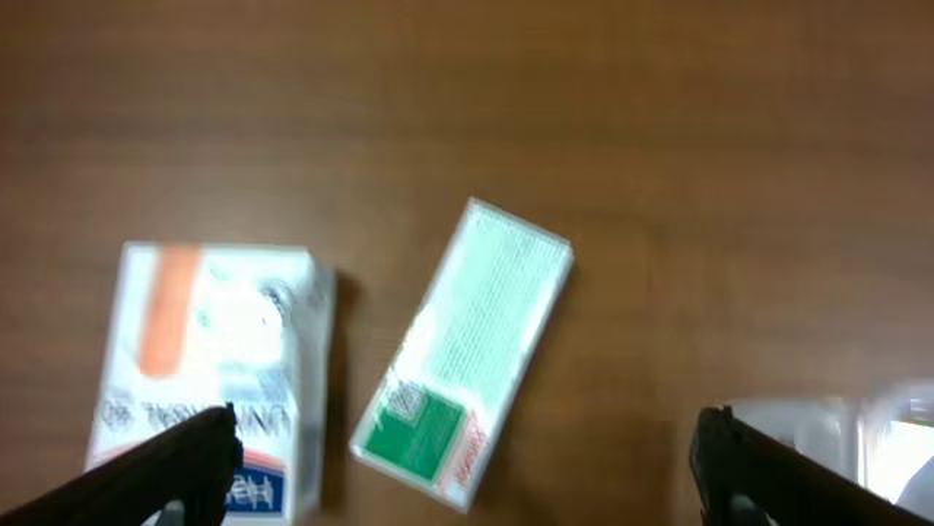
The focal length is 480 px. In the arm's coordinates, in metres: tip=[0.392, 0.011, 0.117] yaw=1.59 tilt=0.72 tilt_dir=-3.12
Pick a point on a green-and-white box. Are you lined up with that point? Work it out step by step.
Green-and-white box: pixel (460, 348)
Going straight down, the gripper lands at: (465, 412)
Error right in the picture ≈ -0.003 m
Error up in the picture ≈ 0.026 m
Picture right, in the arm's axes = (cos(yaw), sin(yaw)) = (cos(1.59), sin(1.59)) = (-0.019, 1.000)
Picture up, in the arm's axes = (-sin(yaw), cos(yaw)) = (-1.000, -0.019)
Move = error right × picture right + error up × picture up = -0.003 × (-0.019, 1.000) + 0.026 × (-1.000, -0.019) = (-0.026, -0.003) m
Goal = tip + move = (0.392, 0.011) + (-0.026, -0.003) = (0.366, 0.008) m
Distance to move = √((-0.026)² + (-0.003)²) = 0.026 m
Lined up (within 0.02 m)? 0.026 ≥ 0.02, so no
